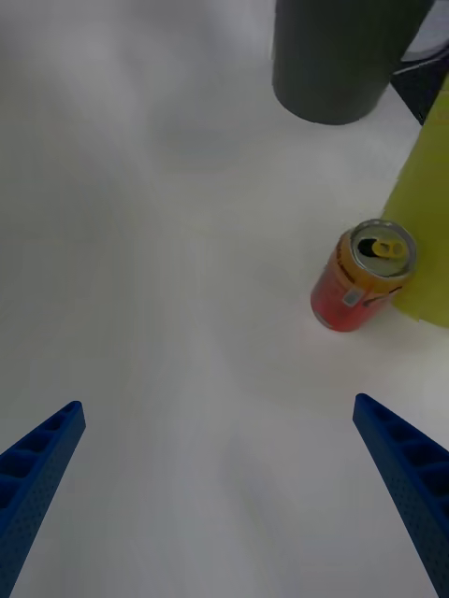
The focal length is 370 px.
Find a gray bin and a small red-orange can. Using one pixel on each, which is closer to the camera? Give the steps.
Gray bin: pixel (342, 56), depth: about 41.6 cm
Small red-orange can: pixel (360, 277), depth: about 28.4 cm
Comparison: 28.4 < 41.6
Answer: small red-orange can
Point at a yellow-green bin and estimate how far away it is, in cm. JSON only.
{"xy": [425, 225], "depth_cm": 29.9}
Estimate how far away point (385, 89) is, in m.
0.53
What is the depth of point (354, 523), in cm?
31.1
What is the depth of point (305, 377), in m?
0.36
